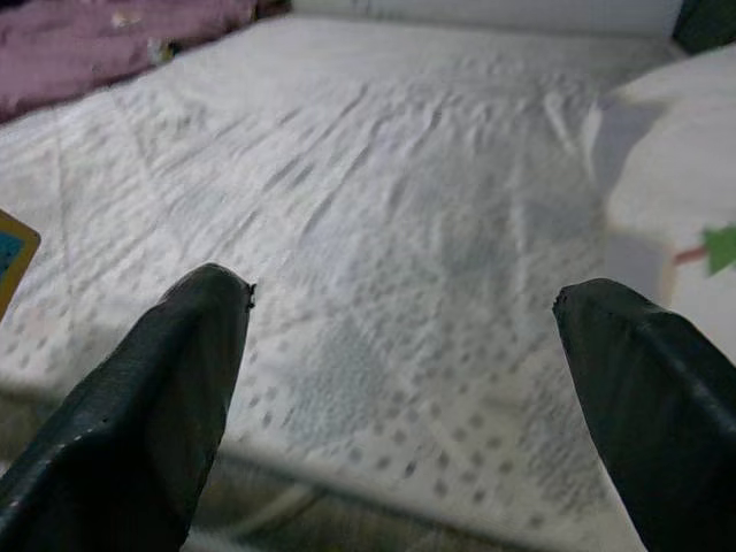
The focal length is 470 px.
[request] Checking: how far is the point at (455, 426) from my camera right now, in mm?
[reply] 311 mm.
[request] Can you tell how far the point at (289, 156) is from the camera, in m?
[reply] 0.637 m.
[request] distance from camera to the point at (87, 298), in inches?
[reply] 15.9 in.
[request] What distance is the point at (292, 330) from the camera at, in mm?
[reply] 375 mm.
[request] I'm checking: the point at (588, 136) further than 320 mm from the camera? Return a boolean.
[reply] True
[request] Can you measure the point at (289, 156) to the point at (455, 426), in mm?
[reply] 447 mm.
